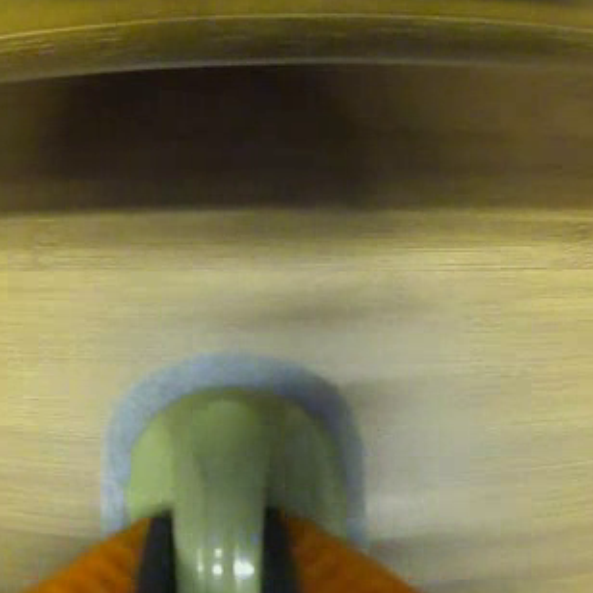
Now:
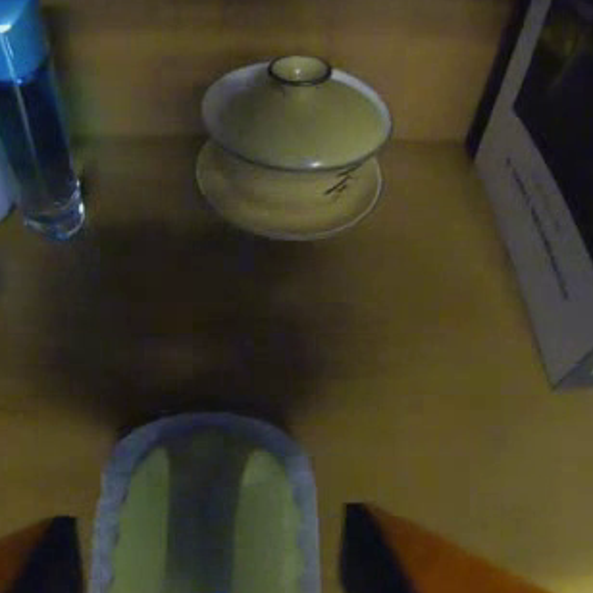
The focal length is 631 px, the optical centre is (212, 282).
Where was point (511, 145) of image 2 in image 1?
out of view
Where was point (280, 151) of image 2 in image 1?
out of view
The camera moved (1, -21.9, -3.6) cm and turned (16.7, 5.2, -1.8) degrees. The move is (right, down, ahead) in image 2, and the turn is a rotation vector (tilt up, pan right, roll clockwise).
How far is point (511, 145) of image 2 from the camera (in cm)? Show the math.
In image 1: out of view, so can't triangulate
Estimated depth: about 29.2 cm
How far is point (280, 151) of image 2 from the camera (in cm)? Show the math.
In image 1: out of view, so can't triangulate
Estimated depth: about 25.2 cm
